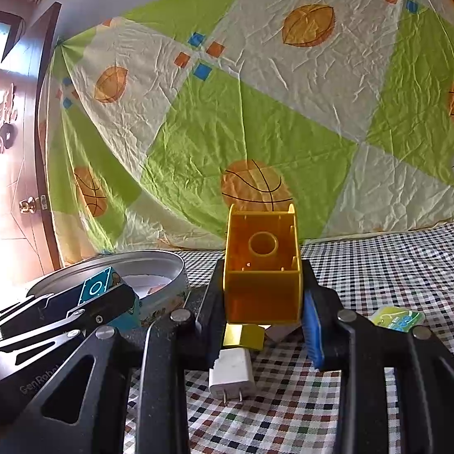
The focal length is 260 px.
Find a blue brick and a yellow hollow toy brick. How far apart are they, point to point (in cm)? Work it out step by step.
Blue brick: at (94, 286), depth ≈ 15.4 cm
Yellow hollow toy brick: at (262, 280), depth ≈ 9.6 cm
Gap across the image ≈ 13.1 cm
Depth gap = 15.4 − 9.6 = 5.8 cm
Straight-line distance = √(gap across the image² + depth gap²) = √(13.1² + 5.8²) = 14.3 cm
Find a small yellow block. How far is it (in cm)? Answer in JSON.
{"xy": [243, 335], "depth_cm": 20.9}
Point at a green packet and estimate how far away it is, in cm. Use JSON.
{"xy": [397, 320], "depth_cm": 19.3}
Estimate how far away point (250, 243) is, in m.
0.11
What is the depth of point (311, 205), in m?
0.53
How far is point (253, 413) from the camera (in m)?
0.14
